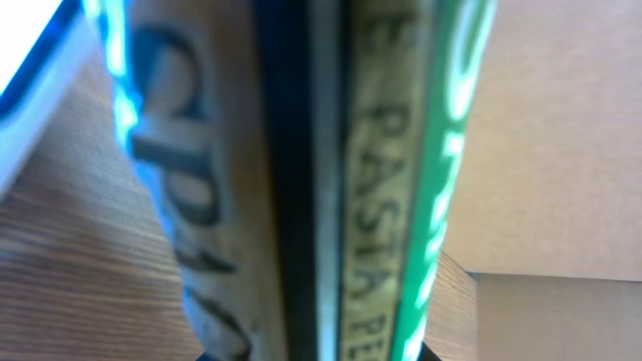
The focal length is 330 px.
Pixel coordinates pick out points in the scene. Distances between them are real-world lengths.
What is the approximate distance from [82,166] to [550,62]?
27.6 centimetres

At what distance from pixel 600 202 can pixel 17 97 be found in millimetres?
449

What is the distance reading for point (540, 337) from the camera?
0.579m

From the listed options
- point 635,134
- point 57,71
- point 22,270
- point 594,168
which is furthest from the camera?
point 594,168

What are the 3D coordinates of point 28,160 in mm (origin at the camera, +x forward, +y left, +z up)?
(151, 136, 8)

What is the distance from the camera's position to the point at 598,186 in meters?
0.306

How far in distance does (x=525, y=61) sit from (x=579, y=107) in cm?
6.3

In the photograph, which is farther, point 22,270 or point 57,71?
point 22,270

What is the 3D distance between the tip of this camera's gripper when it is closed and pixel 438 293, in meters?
0.468

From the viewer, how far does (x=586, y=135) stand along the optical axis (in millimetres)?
249

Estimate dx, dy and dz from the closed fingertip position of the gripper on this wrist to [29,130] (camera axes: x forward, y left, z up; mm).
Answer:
(13, 97, 51)

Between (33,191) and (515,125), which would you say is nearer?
(33,191)

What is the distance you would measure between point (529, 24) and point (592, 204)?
0.832 ft

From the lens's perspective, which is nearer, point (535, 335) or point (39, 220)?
point (39, 220)

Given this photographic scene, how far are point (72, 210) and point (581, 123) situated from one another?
33.3 centimetres

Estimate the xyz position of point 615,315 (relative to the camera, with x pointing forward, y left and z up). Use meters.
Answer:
(0.534, -0.492, -0.226)

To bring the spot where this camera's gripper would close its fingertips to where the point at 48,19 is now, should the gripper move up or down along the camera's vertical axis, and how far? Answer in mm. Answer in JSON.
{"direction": "up", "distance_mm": 87}

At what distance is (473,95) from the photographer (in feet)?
0.776

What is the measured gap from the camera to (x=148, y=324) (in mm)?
181

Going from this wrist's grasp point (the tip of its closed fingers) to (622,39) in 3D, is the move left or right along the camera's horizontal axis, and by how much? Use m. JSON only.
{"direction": "right", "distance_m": 0.168}

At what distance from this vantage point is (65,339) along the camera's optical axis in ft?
0.500

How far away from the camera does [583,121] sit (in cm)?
23.7

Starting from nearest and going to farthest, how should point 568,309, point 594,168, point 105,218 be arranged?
point 105,218
point 594,168
point 568,309

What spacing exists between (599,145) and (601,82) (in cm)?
7.6

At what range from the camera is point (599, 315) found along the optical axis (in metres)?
0.546

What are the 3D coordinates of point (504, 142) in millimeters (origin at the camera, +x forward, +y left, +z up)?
(276, -159, 31)

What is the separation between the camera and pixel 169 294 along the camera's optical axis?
0.192 metres
